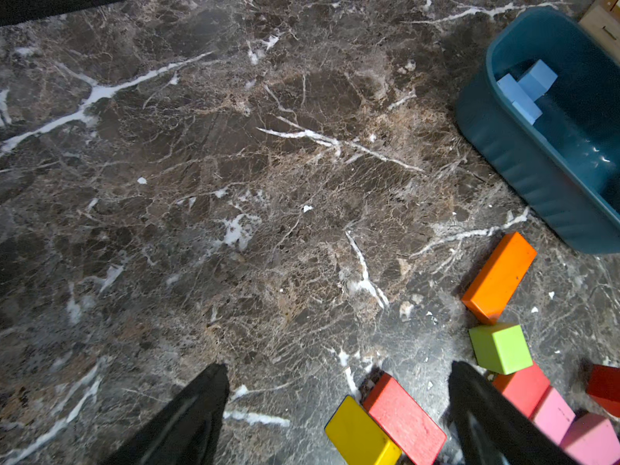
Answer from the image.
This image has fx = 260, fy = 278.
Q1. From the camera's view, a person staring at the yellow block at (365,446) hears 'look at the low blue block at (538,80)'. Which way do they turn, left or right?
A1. Right.

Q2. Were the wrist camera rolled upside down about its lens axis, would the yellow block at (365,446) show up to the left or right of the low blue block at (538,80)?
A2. Right.

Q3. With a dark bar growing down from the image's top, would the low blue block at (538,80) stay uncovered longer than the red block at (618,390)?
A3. No.

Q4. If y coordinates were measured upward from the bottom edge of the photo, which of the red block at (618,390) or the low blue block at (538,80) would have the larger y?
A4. The low blue block.

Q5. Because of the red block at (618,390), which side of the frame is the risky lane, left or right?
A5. Right.

